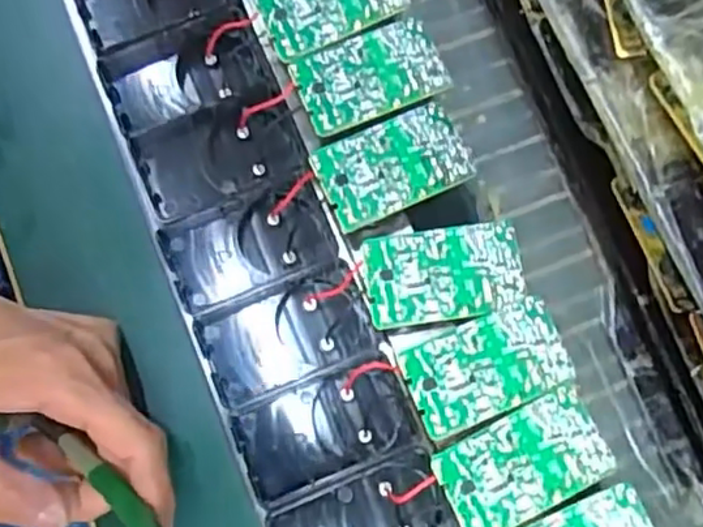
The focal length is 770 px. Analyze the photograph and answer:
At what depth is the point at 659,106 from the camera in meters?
0.288

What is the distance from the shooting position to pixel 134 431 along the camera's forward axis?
0.329 m

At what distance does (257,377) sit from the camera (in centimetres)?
33.5

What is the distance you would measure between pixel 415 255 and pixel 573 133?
0.123 metres

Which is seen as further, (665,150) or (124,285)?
(124,285)

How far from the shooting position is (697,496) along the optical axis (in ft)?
1.202

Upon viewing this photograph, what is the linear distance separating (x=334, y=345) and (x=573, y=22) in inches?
6.42

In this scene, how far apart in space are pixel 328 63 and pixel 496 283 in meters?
0.119

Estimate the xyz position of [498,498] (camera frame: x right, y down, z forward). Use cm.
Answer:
(5.6, 9.0, 29.5)

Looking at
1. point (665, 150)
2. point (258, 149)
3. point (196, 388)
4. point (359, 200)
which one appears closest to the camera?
point (665, 150)

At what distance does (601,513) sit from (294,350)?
140mm

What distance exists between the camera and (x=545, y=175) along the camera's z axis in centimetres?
40.6

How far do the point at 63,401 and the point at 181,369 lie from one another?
7.9 cm

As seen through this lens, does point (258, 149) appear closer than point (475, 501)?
No

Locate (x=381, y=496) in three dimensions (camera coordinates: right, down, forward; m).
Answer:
(0.013, 0.097, 0.322)

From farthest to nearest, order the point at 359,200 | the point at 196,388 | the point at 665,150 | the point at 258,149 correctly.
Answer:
the point at 196,388, the point at 258,149, the point at 359,200, the point at 665,150

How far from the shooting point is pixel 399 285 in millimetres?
311

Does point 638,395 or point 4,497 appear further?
point 638,395

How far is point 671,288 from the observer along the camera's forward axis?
327mm

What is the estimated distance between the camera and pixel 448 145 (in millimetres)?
327

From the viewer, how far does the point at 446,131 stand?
0.329 m

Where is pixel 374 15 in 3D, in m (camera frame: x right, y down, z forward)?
(0.010, -0.110, 0.339)

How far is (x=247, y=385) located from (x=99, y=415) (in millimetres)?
63
